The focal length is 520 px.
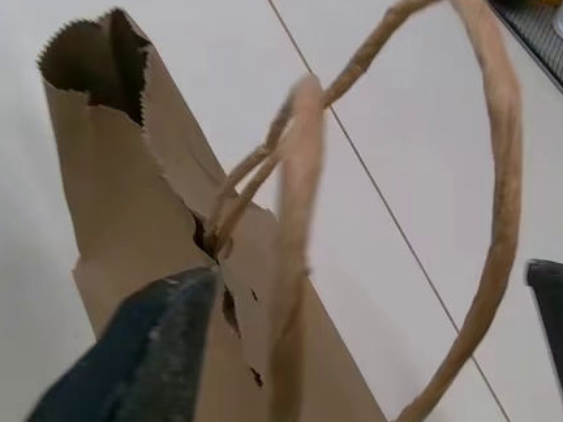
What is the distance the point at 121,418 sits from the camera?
0.062 m

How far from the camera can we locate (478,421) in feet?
0.819

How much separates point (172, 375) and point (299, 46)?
338 mm

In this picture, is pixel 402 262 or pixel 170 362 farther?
pixel 402 262

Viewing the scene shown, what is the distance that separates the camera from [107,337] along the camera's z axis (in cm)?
7.5

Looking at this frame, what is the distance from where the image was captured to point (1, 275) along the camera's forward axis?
25.5cm

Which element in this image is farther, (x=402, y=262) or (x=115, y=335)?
(x=402, y=262)

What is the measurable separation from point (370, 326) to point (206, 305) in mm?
193

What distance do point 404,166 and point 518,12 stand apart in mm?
232

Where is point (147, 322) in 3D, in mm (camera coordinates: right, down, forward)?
(-19, 16, 76)

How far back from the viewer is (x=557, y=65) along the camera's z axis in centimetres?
42.3

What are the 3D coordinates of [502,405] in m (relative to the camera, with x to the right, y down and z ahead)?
(0.116, 0.102, 0.256)

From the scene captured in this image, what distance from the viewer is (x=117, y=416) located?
6.2 cm

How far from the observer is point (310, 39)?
38.6 centimetres

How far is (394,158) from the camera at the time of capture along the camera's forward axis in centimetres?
33.8

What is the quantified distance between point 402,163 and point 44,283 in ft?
0.722
